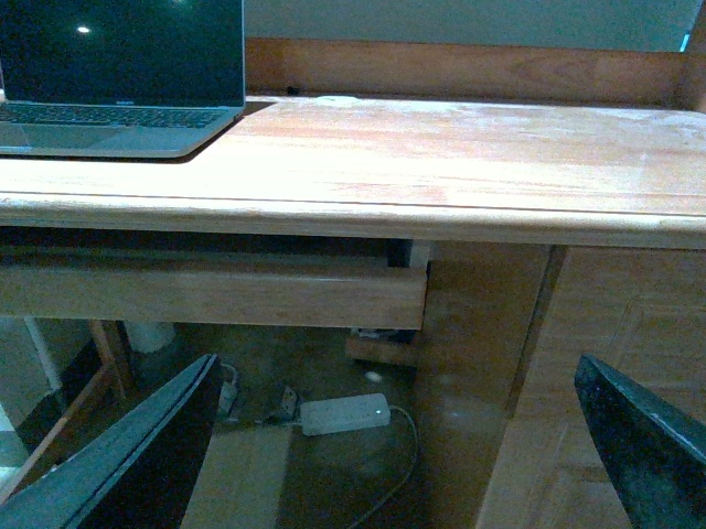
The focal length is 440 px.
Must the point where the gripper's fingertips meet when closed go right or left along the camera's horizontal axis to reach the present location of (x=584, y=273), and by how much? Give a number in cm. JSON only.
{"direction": "right", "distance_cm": 16.6}

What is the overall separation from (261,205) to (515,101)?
1.815 ft

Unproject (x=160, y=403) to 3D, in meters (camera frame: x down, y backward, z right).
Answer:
(0.024, -0.077, -0.034)

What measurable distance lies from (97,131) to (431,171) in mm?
336

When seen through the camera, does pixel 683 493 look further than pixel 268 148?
No

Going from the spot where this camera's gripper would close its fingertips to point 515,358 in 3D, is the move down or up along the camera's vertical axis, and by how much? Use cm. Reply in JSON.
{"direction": "down", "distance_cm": 5.8}

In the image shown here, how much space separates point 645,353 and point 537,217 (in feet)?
0.595

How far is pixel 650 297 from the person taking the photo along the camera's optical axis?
34.1 centimetres

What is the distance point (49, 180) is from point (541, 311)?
39.7 cm

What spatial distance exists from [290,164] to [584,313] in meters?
0.270

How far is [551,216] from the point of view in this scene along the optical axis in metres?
0.299

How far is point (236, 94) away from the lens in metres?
0.555

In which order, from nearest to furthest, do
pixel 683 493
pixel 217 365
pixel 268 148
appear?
pixel 683 493 < pixel 217 365 < pixel 268 148

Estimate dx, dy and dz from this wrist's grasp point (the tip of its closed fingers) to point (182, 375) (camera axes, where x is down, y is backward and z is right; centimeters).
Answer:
(-0.2, 1.4, -4.2)

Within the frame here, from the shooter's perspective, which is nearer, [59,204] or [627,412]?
[627,412]

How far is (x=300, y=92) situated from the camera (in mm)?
743

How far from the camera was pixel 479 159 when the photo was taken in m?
0.414

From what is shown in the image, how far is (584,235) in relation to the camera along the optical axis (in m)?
0.302

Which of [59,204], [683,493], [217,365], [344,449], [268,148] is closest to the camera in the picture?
[683,493]

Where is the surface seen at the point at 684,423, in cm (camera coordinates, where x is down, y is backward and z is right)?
(2.7, -7.7, 5.8)

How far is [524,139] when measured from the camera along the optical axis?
19.48 inches

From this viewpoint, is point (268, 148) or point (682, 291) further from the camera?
point (268, 148)

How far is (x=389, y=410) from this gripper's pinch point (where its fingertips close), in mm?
923

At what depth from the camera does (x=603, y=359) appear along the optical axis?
1.235 feet

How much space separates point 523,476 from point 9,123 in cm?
67.7

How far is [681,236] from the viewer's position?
299mm

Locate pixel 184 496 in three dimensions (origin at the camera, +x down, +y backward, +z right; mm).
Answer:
(45, -86, -33)
